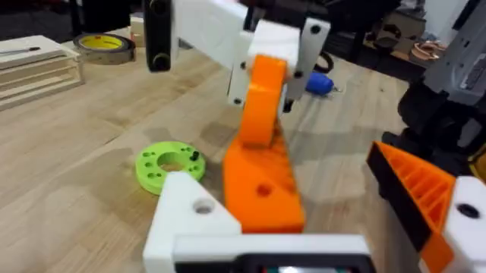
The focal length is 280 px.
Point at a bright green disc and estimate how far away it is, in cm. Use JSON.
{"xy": [171, 155], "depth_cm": 37.5}
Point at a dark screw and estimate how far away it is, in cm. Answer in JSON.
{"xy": [466, 208], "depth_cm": 11.2}
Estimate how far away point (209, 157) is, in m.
0.41
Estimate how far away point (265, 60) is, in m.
0.15
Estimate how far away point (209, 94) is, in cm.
55.6
